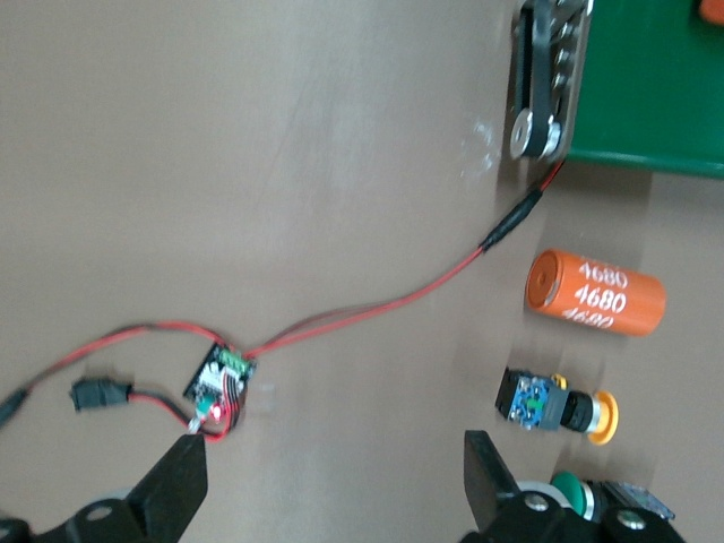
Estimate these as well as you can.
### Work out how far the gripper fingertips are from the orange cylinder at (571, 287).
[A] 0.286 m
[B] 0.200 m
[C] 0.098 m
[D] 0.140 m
[B]

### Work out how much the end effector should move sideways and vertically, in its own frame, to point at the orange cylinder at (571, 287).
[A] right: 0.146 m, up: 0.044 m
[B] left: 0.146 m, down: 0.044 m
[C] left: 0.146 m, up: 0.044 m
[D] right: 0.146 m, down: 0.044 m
[A]

